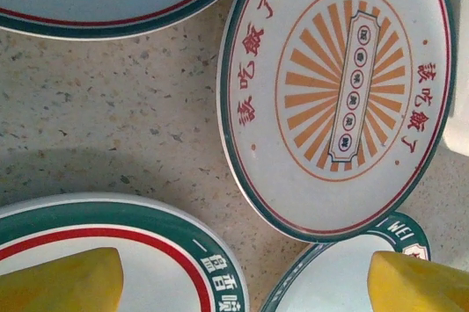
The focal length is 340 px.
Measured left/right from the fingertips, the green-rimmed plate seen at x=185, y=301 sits 3.3 centimetres left.
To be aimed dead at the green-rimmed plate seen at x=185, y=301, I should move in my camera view down.
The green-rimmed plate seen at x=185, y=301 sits 19.3 centimetres from the camera.
